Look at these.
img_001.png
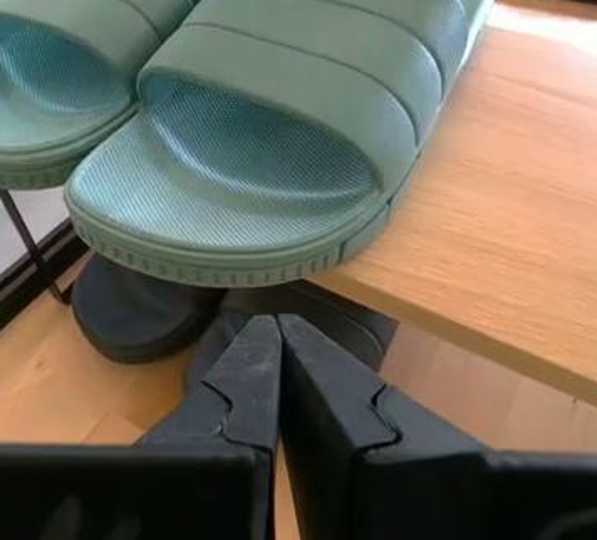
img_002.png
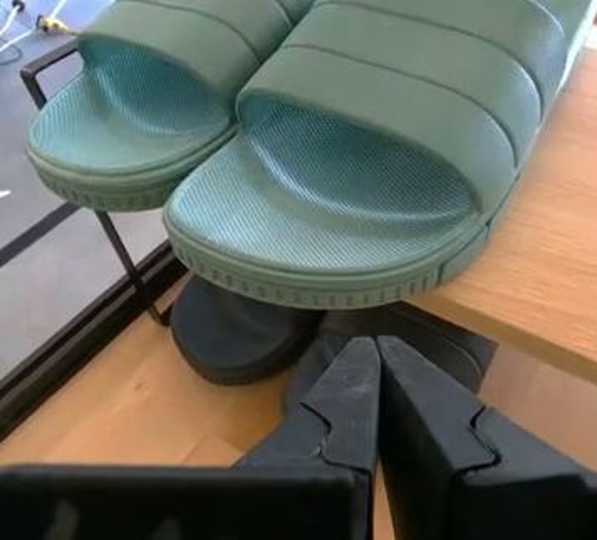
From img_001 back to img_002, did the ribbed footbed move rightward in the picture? yes
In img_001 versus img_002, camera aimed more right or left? right
